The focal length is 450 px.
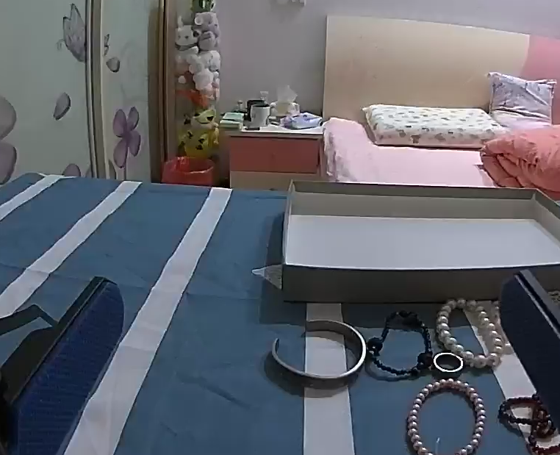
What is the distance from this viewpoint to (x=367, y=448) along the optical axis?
0.234 m

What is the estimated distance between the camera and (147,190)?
0.597 meters

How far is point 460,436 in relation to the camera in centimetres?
23.6

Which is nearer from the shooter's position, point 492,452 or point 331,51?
point 492,452

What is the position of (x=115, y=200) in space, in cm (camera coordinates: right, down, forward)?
(-21.2, -2.9, 55.8)

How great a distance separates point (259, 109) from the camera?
223.0 centimetres

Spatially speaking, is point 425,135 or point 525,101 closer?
point 425,135

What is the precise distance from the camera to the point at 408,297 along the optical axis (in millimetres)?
364

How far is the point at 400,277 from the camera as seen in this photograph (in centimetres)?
35.6

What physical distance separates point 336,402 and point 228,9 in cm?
235.3

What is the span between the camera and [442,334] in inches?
12.56

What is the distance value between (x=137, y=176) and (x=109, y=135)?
0.401 metres

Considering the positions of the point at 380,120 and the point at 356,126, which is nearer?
the point at 380,120

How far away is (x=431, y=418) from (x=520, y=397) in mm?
63

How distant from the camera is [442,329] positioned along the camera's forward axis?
0.325 meters

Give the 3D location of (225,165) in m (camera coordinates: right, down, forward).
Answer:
(-0.280, -0.318, 2.320)

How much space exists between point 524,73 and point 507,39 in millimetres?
221

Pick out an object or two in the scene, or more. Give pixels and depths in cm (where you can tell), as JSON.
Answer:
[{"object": "pink pearl bracelet", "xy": [445, 423]}, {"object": "empty grey tray", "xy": [306, 284], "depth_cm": 36.4}, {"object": "nightstand", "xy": [275, 148], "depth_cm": 217.5}, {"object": "bed", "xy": [411, 165], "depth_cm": 174.3}, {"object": "white pearl strand", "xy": [467, 331]}, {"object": "blue striped tablecloth", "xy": [196, 407], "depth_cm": 26.1}]
